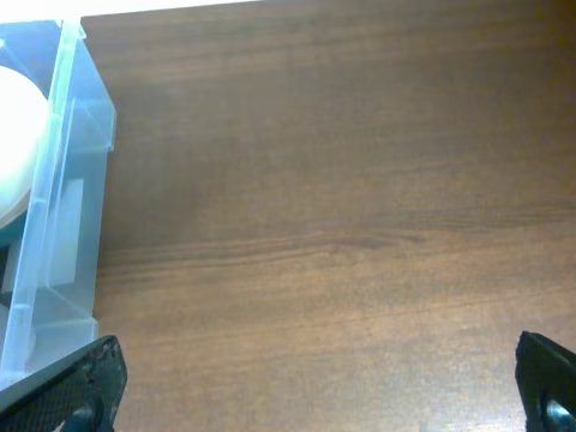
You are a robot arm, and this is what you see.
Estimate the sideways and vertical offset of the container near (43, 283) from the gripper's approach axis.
left: 20.0 cm / down: 9.5 cm

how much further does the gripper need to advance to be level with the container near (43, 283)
16.6 cm

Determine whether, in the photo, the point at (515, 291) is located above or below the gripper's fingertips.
above

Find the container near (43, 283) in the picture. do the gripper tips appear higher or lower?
lower

